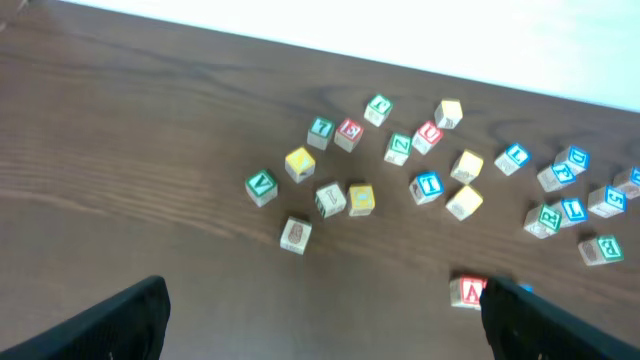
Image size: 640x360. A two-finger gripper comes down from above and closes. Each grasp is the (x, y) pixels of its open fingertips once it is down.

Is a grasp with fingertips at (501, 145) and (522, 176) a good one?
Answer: Yes

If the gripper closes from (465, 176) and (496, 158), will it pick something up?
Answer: No

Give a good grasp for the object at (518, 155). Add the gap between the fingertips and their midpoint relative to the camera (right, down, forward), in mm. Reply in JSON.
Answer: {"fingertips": [[496, 146], [520, 180]], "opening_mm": 63, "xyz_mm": [284, -26, 494]}

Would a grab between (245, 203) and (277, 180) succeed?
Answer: Yes

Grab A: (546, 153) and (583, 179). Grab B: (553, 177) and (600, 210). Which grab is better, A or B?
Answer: A

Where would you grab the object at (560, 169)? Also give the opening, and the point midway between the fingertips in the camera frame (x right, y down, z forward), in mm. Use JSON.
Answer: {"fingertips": [[546, 160], [573, 184]], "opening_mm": 52, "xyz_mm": [367, -12, 496]}

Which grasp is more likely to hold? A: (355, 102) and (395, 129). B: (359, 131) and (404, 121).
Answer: A

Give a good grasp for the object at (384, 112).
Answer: [[363, 104], [391, 123]]

